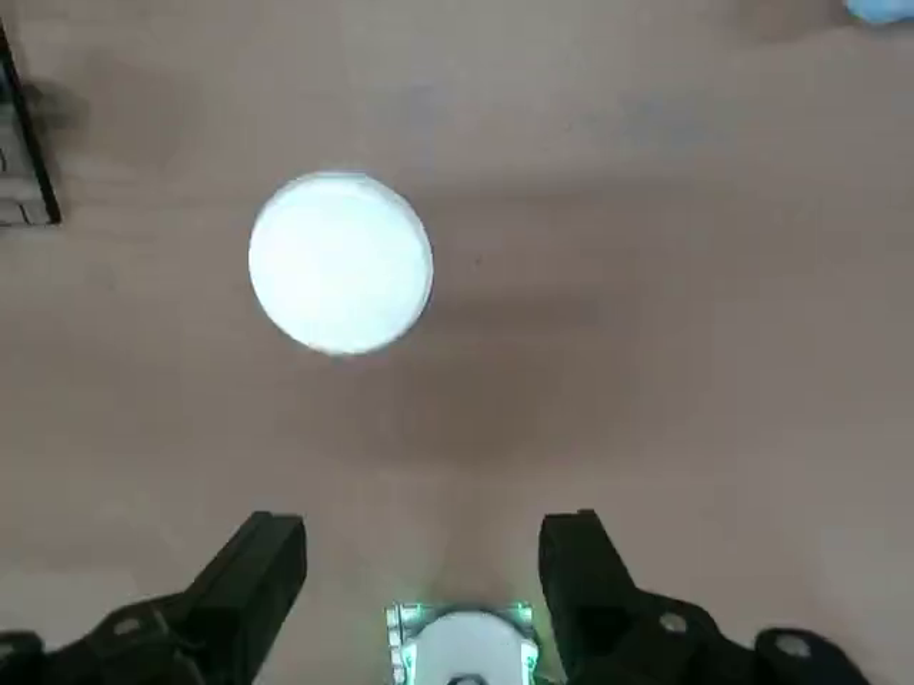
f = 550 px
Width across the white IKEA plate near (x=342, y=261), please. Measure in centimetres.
About 17.8 cm

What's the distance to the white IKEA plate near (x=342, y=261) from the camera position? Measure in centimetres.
About 52.2 cm

